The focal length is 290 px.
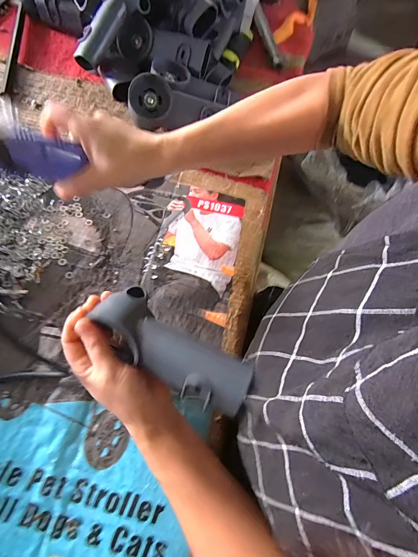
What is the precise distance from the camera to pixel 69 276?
1.187 ft

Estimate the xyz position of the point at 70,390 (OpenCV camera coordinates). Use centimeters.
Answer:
(-15.5, 12.4, 30.2)

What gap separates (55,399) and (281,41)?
90.3cm

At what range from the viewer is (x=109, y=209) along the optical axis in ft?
1.369

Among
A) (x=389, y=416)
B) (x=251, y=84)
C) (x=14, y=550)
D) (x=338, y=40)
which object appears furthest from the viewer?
(x=338, y=40)

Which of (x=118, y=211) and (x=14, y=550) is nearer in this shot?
(x=14, y=550)

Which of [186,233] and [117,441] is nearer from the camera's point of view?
[117,441]

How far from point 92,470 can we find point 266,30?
855 millimetres

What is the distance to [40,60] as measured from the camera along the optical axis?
1.791 feet

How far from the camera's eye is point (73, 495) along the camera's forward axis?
26.3cm

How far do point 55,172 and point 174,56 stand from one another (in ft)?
1.231

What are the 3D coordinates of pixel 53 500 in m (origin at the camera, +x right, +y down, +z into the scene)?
(-0.152, 0.216, 0.257)

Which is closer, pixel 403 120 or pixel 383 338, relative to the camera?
pixel 383 338

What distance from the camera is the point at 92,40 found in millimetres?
473

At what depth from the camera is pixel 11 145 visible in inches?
9.38

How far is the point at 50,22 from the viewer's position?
59.7 cm

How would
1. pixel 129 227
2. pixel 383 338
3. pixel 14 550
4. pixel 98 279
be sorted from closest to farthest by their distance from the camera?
pixel 383 338
pixel 14 550
pixel 98 279
pixel 129 227

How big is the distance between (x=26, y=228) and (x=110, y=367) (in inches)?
10.06

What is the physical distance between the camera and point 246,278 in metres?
0.406

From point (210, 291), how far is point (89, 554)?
0.972 ft

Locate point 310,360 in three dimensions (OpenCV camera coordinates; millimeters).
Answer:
(68, 57, 207)

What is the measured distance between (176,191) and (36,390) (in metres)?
0.331

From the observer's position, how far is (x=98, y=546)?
24.9 centimetres
